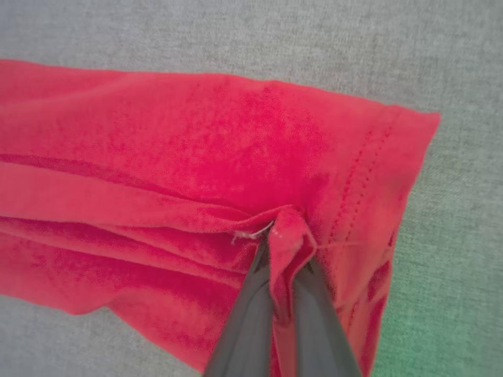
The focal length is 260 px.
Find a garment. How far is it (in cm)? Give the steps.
Position in the image: (207, 157)
Opposite edges: (174, 355), (193, 74)
Span in pixels = √((193 − 174)² + (355 − 74)²) = 282 px
Physical span ≈ 11.8 cm
Distance = focal length × physical span ÷ span in pixels = 260 × 11.8 ÷ 282 = 10.9 cm
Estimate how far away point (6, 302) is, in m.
0.13
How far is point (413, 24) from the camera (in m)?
0.11
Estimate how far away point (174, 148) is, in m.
0.11
